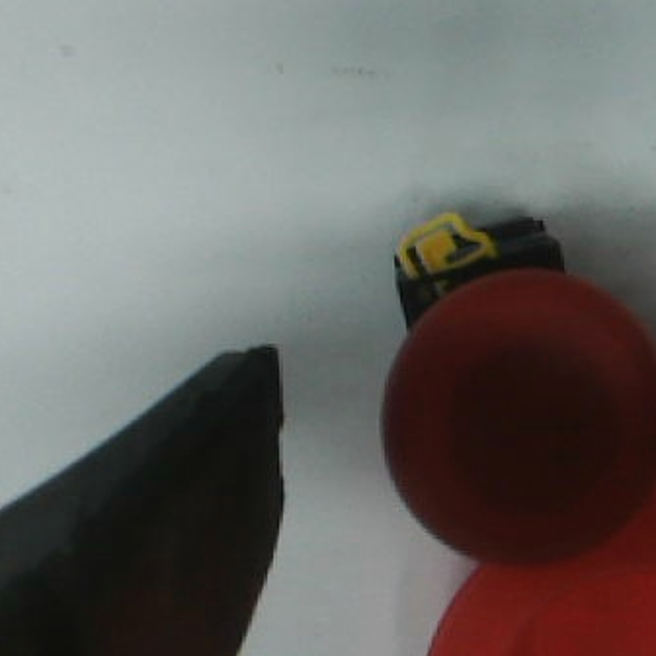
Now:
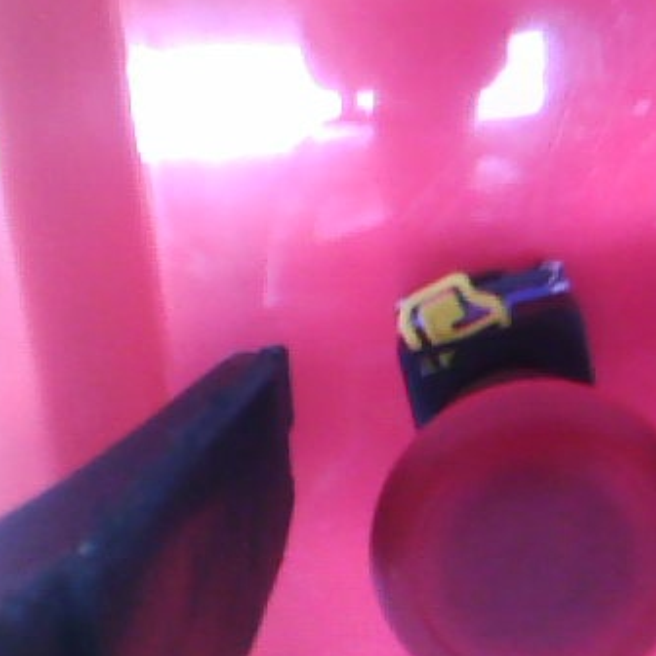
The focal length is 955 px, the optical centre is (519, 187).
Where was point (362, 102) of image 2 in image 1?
out of view
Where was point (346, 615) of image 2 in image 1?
out of view
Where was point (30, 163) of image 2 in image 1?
out of view
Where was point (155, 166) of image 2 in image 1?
out of view
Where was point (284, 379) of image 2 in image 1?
on the gripper
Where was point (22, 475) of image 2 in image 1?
out of view
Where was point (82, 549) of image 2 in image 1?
on the gripper
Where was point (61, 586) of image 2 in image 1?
on the gripper
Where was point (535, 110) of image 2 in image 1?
out of view
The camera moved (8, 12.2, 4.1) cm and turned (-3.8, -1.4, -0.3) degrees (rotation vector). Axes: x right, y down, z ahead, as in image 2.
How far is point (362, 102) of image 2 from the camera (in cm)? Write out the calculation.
In image 1: out of view, so can't triangulate
Depth ≈ 17.7 cm
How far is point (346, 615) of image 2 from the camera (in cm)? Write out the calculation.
In image 1: out of view, so can't triangulate
Depth ≈ 18.8 cm
